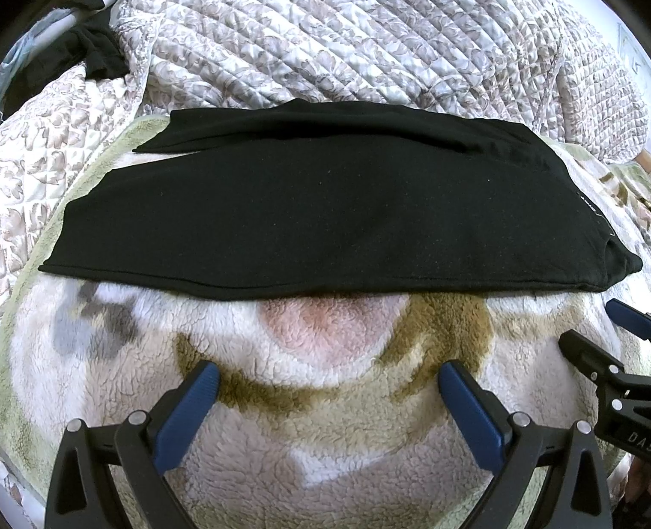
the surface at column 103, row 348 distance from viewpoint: 106 millimeters
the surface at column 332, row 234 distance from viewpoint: 151 millimeters
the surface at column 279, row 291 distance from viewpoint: 132 millimeters
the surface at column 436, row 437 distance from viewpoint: 87 millimeters
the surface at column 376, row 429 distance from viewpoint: 92 millimeters
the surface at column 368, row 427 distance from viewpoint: 93 millimeters
